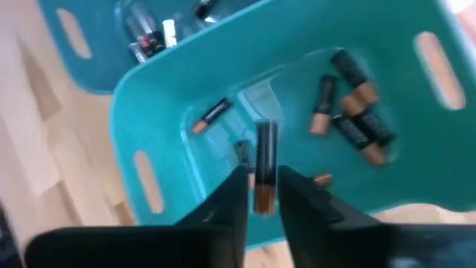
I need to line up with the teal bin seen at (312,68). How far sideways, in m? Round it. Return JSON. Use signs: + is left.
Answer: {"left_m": -0.05}
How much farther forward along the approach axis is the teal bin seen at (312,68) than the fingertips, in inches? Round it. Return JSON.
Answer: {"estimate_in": 5}
